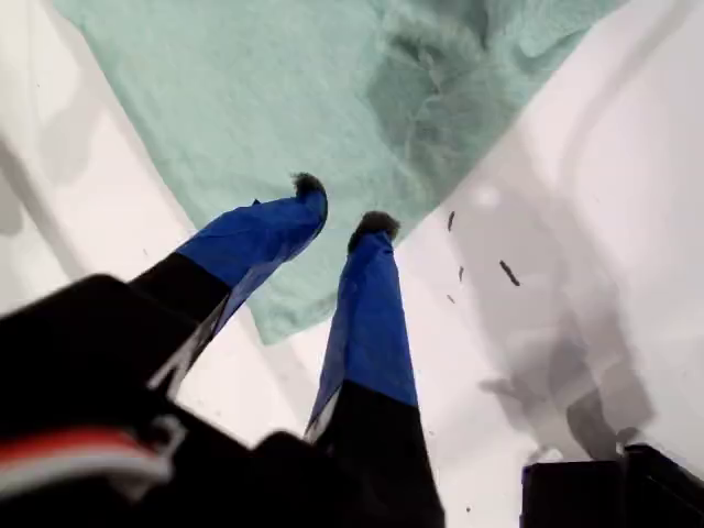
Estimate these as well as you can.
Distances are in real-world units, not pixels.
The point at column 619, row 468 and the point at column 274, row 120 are 256 millimeters apart.
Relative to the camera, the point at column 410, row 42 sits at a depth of 242 millimeters.
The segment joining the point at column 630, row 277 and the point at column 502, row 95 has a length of 103 millimeters.
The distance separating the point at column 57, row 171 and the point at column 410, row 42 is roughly 290 millimeters.
